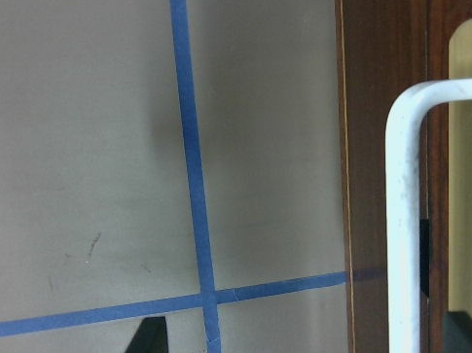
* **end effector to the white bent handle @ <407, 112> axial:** 0.6 cm.
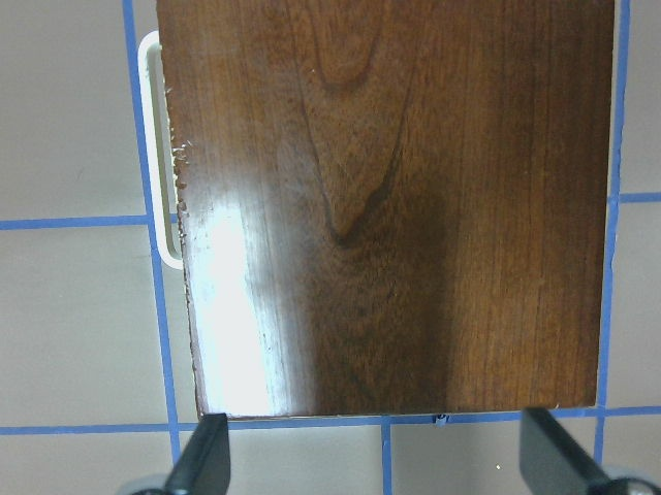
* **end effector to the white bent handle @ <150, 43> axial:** 18.7 cm.
